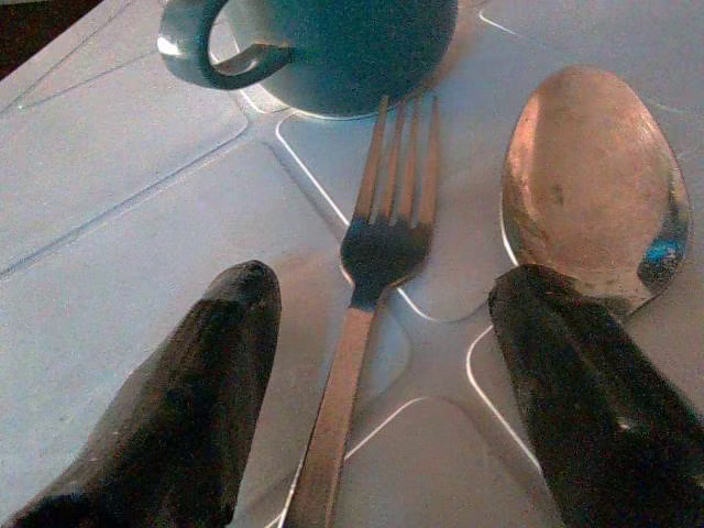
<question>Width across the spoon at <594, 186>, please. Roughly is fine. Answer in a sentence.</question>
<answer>Measured across, the spoon at <594, 186> comes to 45 mm.</answer>
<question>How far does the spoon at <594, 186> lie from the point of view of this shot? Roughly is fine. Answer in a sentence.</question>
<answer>Measured from the camera, the spoon at <594, 186> is 103 mm away.</answer>
